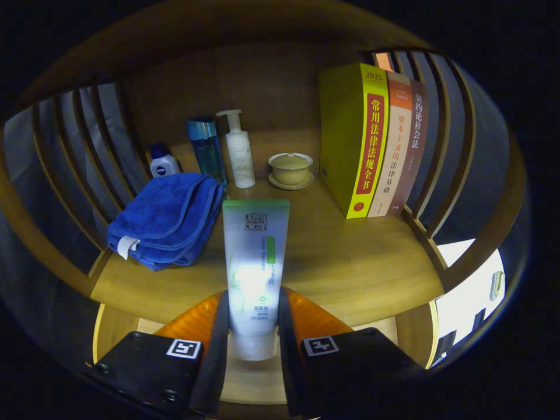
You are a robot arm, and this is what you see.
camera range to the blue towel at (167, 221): 23.5cm
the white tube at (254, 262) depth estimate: 11.3cm
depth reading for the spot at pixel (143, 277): 21.8cm
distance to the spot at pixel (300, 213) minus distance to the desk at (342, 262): 9.6cm
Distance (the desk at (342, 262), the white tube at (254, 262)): 17.5cm
